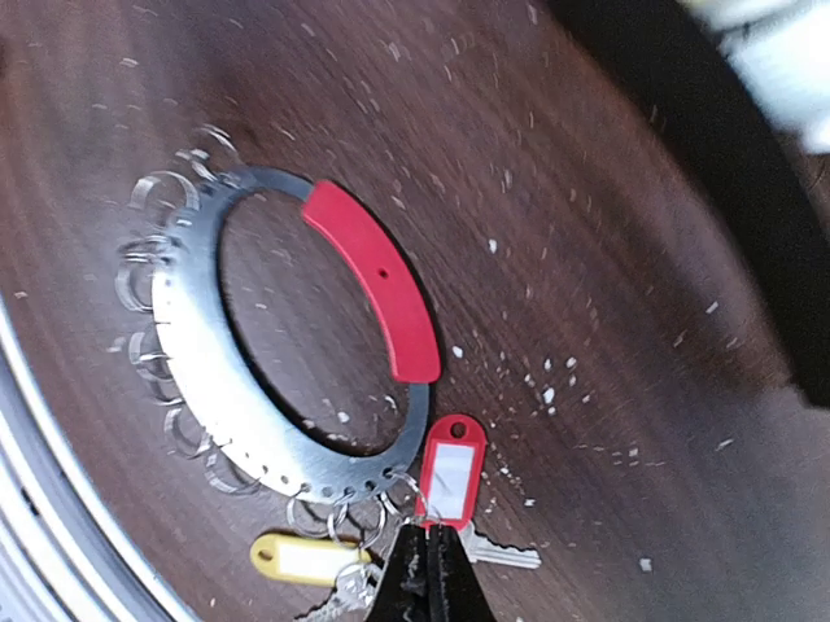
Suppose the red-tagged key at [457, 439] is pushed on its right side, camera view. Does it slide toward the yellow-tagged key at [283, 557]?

yes

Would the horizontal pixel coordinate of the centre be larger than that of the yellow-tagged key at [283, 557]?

yes

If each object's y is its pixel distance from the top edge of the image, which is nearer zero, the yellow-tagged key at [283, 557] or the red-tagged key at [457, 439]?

the red-tagged key

